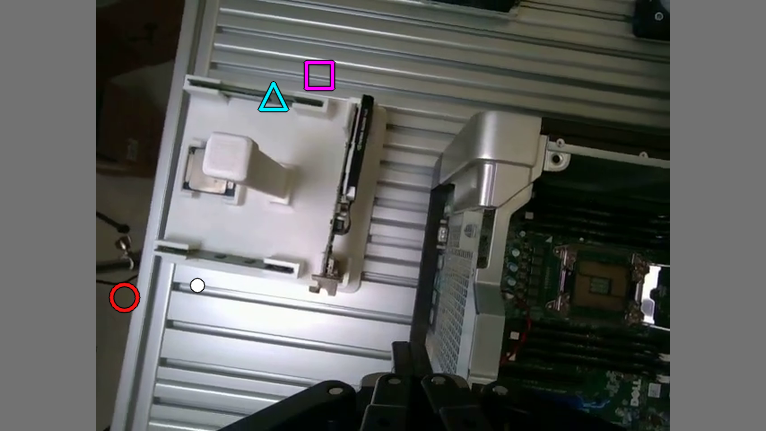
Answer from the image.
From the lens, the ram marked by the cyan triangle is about 351 mm away.
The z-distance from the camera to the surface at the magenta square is 380 mm.
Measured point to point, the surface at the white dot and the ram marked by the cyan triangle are 213 mm apart.
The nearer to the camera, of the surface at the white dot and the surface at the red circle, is the surface at the white dot.
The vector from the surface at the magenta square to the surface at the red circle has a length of 1262 mm.
